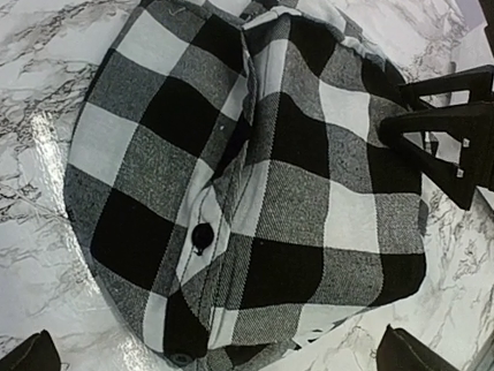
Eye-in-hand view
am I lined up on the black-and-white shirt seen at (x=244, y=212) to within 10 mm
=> no
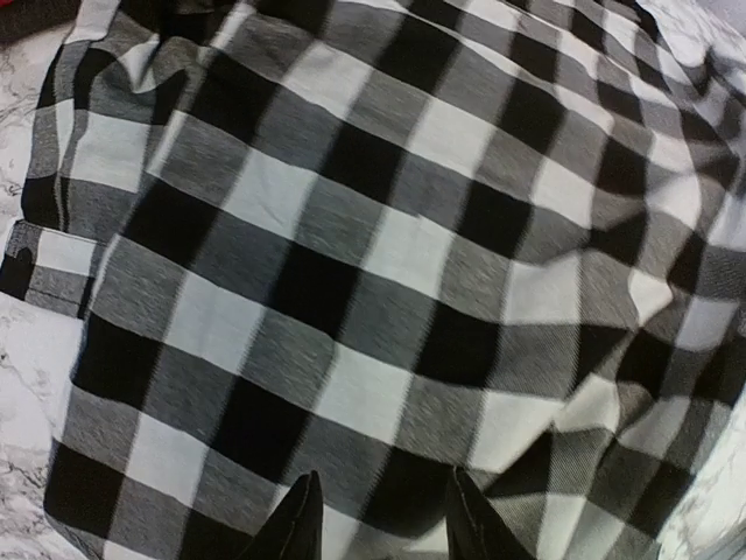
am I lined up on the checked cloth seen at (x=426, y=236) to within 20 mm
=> no
